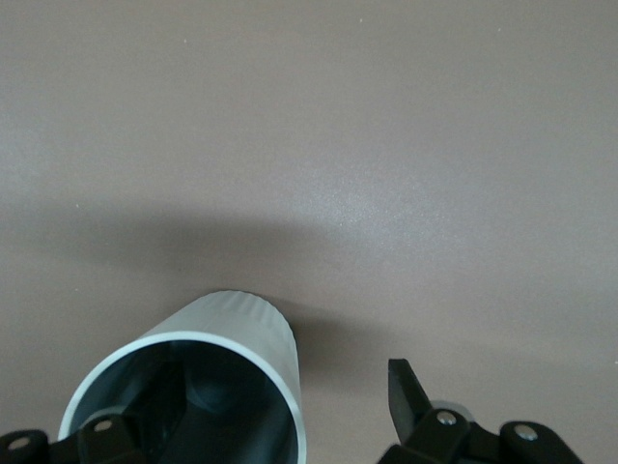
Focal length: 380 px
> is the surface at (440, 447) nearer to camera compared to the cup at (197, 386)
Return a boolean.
true
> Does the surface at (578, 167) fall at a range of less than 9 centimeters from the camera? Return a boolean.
false
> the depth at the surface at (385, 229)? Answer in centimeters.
21.2 centimeters
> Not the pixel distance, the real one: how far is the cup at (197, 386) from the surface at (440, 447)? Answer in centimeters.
14.7 centimeters
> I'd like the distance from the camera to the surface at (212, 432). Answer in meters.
0.189 meters
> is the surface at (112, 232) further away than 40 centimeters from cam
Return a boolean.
false
